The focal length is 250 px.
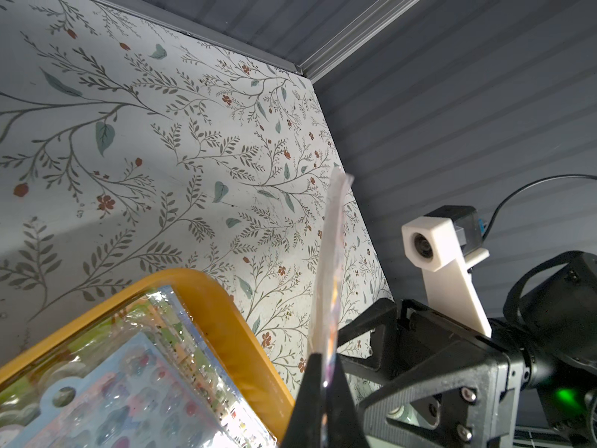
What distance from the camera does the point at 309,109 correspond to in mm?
569

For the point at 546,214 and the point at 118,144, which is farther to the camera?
the point at 546,214

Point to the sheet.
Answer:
[330,251]

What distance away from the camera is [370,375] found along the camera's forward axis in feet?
0.646

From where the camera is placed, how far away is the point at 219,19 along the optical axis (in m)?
0.413

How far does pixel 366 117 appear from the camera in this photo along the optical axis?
0.605 metres

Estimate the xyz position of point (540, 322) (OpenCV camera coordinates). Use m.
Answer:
(0.174, 0.066, 0.163)

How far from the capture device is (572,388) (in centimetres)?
16.5

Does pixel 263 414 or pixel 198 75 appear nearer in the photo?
pixel 263 414

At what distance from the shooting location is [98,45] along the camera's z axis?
0.266 metres

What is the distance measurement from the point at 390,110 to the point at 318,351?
59.9cm

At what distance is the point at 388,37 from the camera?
536mm

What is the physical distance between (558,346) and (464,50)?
53.2 centimetres

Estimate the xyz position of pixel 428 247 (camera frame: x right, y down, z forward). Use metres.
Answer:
(0.088, 0.015, 0.161)

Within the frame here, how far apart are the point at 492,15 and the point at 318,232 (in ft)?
1.632

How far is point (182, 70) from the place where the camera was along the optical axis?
13.13 inches

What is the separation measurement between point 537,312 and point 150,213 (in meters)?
0.336

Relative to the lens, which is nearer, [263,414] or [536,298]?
[536,298]
